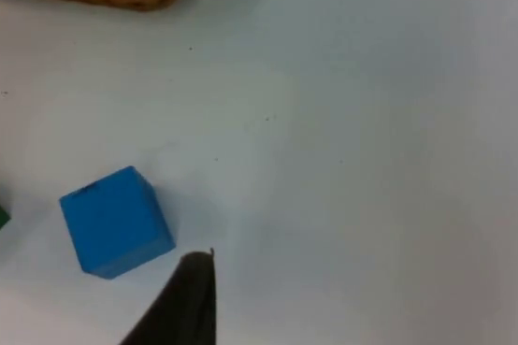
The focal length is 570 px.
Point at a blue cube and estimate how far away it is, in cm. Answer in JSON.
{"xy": [114, 218], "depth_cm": 34.5}
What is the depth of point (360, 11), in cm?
42.9
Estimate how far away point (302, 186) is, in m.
0.388
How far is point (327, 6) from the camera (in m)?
0.434
